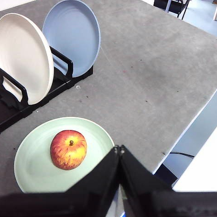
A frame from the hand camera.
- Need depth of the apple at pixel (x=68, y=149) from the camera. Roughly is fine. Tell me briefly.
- Depth: 15 inches.
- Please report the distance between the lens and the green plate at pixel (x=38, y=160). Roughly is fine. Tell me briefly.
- Roughly 17 inches.
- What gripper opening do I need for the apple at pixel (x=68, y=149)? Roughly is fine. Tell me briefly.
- 3 inches wide.
